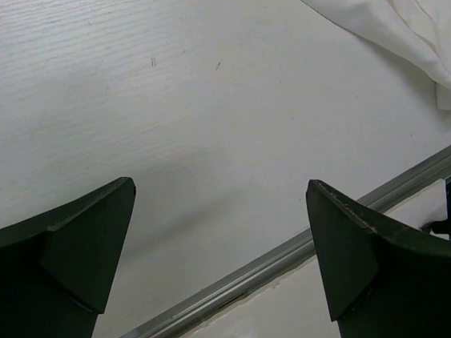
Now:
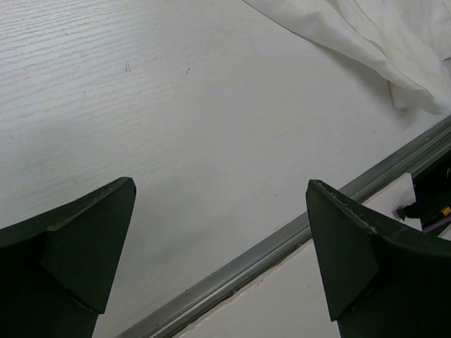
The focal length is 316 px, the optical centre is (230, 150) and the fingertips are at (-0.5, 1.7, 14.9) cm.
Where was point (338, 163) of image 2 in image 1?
[368, 168]
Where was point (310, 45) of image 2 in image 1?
[353, 38]
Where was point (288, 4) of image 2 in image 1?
out of view
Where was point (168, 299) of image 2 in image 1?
[185, 296]
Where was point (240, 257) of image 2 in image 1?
[258, 258]
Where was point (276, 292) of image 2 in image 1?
[292, 295]
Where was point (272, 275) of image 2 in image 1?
[290, 278]
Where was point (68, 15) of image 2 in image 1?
[92, 3]
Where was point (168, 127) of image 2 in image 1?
[193, 125]
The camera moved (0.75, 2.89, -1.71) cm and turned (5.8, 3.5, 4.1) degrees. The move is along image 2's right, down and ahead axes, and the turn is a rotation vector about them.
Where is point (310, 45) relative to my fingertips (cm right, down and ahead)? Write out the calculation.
Match in image 1: (353, 38)
Lens distortion: small
With the camera's turn undone = (353, 38) rotated by (-5.8, -3.5, -4.1) degrees = (321, 67)
Parallax in y = 67 - 45 = 22 px
Pixels from centre = 67 - 150 = -83 px
Depth = (focal length * move down - pixels from centre * move ahead) / parallax = (316 * 2.89 - (-83) * (-1.71)) / 22 = (913.24 - 141.93) / 22 = 771.31 / 22 = 35.1 cm
Right of the camera: about 9.0 cm
Down from the camera: about -11.7 cm
From the fingertips = (right, down, depth) - fingertips = (9.0, -11.7, 35.1) - (-0.5, 1.7, 14.9) = (9.5, -13.4, 20.2) cm
Between the fingers? no
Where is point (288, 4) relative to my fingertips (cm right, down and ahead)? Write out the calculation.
Match in image 1: out of view, so can't triangulate
Estimated depth: about 31.2 cm
Right of the camera: about 5.8 cm
Down from the camera: about -14.6 cm
From the fingertips = (right, down, depth) - fingertips = (5.8, -14.6, 31.2) - (-0.5, 1.7, 14.9) = (6.3, -16.3, 16.3) cm
Between the fingers? no
